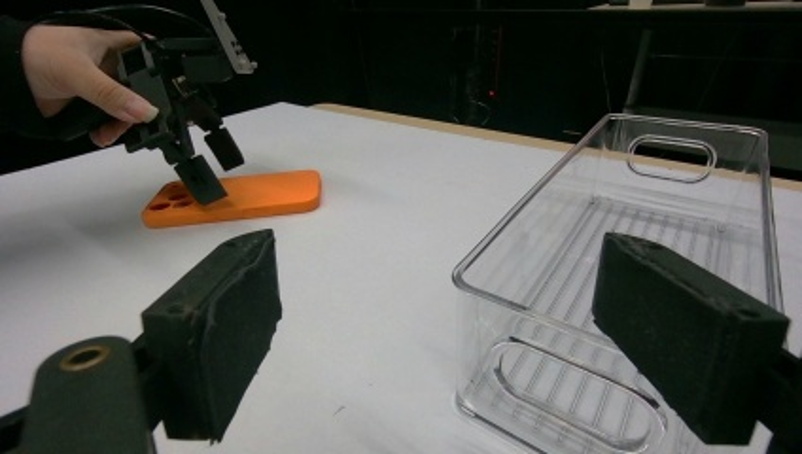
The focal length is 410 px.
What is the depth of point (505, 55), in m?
2.02
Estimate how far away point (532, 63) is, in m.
1.93
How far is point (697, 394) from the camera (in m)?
0.07
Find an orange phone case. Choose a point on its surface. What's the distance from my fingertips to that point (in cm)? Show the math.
Where the fingertips would meet: pixel (432, 250), depth ≈ 11.2 cm
Orange phone case: pixel (265, 193), depth ≈ 37.3 cm
Ahead = object depth − fingertip depth = 37.3 − 11.2 = 26.1 cm
Right of the fingertips ≈ -13.1 cm
Down from the fingertips ≈ -3.6 cm
Straight-line distance = √(ahead² + right² + down²) = √(26.1² + (-13.1)² + (-3.6)²) = 29.4 cm
